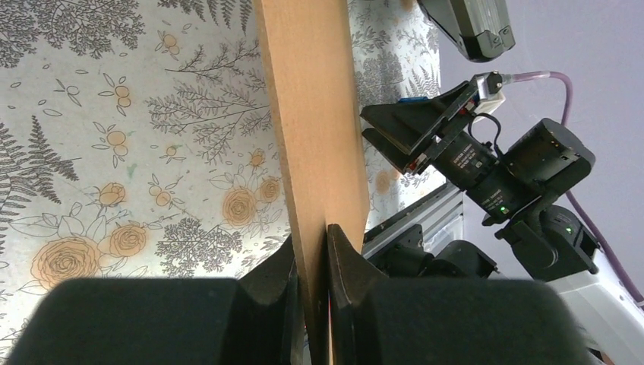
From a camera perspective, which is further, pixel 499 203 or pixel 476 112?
pixel 476 112

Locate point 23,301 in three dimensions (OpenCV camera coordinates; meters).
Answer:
(-0.205, 0.078, 0.220)

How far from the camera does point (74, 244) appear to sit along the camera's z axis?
0.780ft

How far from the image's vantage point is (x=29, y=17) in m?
0.212

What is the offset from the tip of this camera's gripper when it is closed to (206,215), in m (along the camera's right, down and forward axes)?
(-0.109, 0.009, 0.162)

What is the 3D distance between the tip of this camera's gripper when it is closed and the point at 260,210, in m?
0.217

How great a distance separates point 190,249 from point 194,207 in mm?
39

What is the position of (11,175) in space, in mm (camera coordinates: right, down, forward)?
(-204, -7, 211)

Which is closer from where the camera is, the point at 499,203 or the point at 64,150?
the point at 64,150

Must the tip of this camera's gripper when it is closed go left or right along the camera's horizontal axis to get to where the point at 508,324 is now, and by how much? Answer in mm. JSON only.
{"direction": "right", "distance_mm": 20}

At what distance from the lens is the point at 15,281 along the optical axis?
0.711ft

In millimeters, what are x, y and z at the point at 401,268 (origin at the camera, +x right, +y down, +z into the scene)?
(121, 127, 507)

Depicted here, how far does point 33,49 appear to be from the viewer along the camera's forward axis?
8.46 inches

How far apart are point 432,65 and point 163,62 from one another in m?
0.496

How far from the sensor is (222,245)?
0.326 meters

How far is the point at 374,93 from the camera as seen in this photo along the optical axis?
488 millimetres

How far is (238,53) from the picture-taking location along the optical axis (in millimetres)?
323

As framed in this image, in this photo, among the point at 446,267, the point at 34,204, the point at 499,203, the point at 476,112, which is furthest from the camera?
the point at 446,267

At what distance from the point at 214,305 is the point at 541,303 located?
0.107ft

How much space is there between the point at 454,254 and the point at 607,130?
384 millimetres

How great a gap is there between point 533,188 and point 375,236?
0.796 feet

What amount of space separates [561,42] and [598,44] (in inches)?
2.06

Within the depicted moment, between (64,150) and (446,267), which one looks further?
(446,267)

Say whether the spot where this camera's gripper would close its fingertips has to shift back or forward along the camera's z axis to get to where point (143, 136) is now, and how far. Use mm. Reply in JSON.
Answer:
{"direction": "forward", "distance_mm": 117}

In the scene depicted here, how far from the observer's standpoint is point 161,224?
282 mm

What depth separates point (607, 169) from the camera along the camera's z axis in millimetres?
581

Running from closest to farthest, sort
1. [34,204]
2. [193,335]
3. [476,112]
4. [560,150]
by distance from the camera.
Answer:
1. [193,335]
2. [34,204]
3. [560,150]
4. [476,112]
